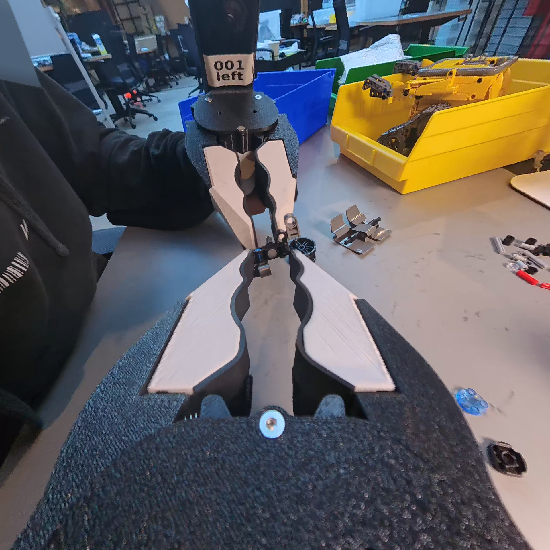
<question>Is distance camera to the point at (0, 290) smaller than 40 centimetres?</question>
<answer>Yes</answer>
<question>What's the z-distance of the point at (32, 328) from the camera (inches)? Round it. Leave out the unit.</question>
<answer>7</answer>
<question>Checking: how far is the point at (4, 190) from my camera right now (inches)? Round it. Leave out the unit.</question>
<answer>7</answer>
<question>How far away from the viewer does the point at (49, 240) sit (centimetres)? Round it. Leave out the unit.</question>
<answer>21</answer>
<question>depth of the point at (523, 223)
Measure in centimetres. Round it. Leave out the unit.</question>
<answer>26</answer>
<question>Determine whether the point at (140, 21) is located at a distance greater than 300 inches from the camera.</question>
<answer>No</answer>
